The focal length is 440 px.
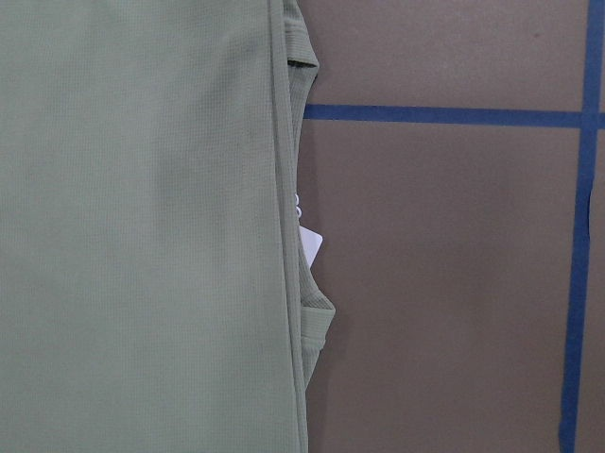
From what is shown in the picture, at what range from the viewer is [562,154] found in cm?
26.7

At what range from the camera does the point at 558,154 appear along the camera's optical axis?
26.8 cm

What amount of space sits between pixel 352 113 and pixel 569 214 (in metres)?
0.147

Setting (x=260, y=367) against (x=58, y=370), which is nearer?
(x=260, y=367)

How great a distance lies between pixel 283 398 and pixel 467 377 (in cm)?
11.6

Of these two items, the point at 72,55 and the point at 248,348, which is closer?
the point at 248,348

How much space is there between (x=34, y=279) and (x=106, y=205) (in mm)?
73

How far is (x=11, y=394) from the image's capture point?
303 mm

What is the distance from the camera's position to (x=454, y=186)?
27.5 cm

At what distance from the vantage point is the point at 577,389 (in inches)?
10.34

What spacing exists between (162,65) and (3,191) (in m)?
0.144

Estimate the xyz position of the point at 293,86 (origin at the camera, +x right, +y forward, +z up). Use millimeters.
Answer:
(-7, 285, 91)

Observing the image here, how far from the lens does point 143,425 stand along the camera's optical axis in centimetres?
29.1

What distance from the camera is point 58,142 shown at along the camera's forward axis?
303mm

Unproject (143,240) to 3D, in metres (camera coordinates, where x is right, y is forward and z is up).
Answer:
(-0.108, 0.293, -0.010)

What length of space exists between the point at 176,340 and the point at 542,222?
24.4 cm

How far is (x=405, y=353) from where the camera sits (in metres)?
0.275

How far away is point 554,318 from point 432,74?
6.66 inches

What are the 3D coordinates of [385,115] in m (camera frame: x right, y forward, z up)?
(0.052, 0.281, 0.070)

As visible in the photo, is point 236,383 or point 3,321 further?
point 3,321

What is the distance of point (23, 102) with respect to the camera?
0.307m
